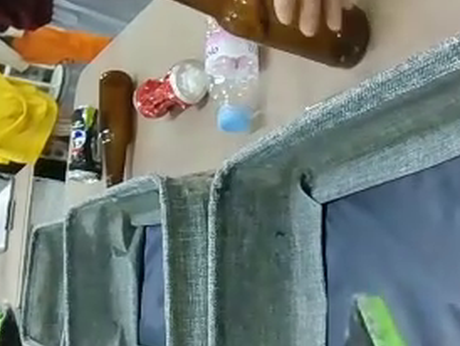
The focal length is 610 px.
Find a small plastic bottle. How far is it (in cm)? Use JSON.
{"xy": [230, 59], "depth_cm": 59.2}
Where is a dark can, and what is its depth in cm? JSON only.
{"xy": [86, 160], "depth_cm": 103.4}
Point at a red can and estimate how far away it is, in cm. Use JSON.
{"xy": [172, 93], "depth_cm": 73.1}
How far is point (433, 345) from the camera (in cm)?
34.3
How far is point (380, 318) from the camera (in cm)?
12.4
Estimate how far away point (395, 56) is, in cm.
42.9
